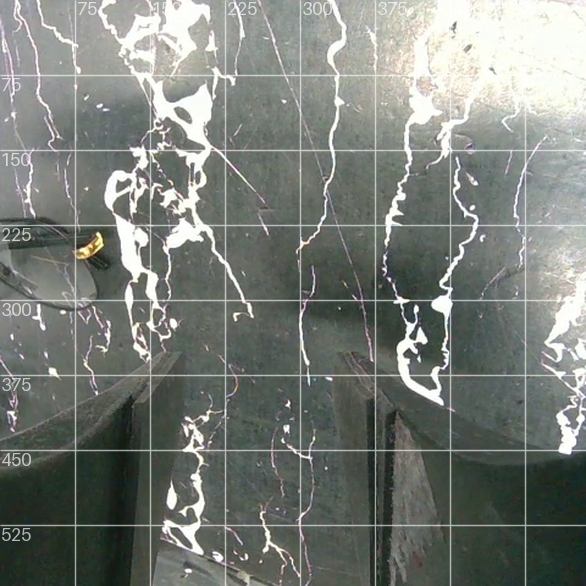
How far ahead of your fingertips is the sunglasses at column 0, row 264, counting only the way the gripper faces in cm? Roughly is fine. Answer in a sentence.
The approach-axis offset between the TCP and the sunglasses at column 0, row 264 is 11 cm.
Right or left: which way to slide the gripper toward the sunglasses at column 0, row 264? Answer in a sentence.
For alignment with the sunglasses at column 0, row 264, the direction of travel is left.
